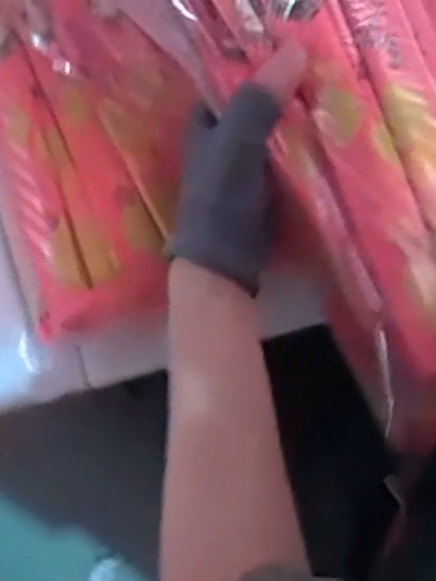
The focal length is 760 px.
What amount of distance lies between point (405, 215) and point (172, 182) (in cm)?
17.2

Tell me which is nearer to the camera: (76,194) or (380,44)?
(380,44)

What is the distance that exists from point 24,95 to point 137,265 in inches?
5.56

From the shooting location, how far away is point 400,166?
1.134ft

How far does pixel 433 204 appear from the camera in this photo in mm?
341

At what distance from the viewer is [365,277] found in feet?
1.15

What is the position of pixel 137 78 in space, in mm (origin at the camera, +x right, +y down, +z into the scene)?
(-52, -138, 484)

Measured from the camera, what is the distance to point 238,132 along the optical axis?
0.36m

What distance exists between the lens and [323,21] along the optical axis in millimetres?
353

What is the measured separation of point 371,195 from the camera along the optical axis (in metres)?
0.35

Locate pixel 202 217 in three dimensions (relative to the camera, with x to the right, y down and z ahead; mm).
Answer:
(-8, -35, 363)

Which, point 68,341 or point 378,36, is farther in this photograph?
point 68,341

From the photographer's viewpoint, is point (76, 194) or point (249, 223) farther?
point (76, 194)

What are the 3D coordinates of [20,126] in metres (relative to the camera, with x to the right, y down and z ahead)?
(-0.127, -0.106, 0.490)

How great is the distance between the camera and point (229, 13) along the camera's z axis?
36.4cm

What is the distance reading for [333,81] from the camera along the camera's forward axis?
1.156 ft

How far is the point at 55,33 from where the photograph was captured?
49.9 centimetres

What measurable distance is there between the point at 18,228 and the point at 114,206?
0.07m

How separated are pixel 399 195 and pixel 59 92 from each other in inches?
9.97

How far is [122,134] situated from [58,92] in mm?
54

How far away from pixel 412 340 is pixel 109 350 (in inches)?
8.30
